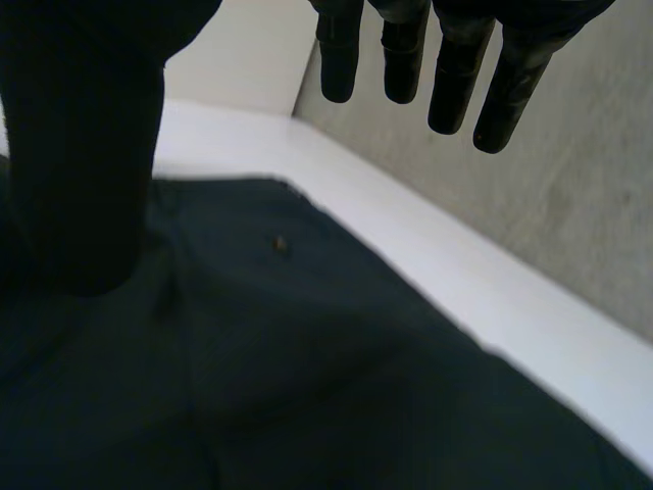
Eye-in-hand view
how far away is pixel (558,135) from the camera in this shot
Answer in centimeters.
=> 58.4 cm
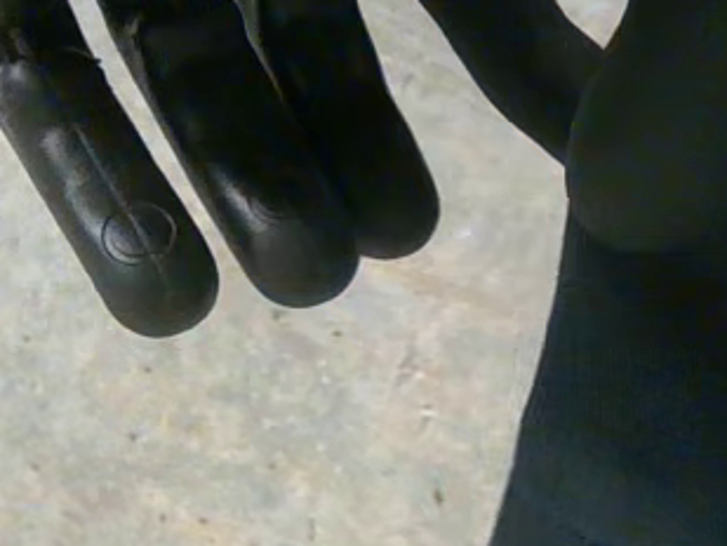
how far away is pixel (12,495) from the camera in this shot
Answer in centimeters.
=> 45.6 cm
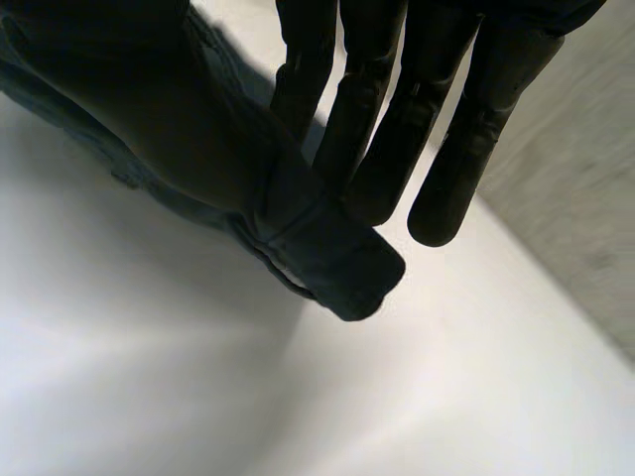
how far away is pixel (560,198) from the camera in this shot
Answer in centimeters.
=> 59.8 cm
